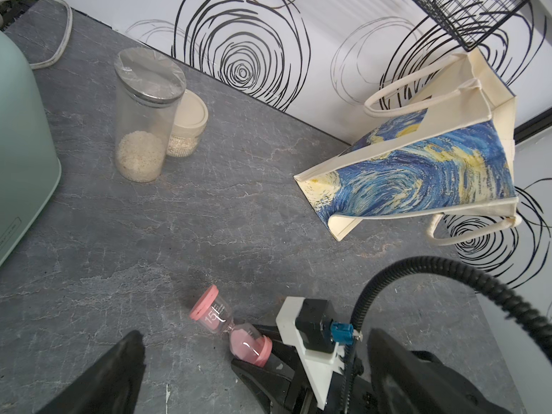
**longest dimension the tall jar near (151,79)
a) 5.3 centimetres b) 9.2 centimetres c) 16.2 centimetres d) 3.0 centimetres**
c

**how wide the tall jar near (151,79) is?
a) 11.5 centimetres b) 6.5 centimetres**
b

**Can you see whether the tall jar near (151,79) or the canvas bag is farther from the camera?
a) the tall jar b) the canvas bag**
b

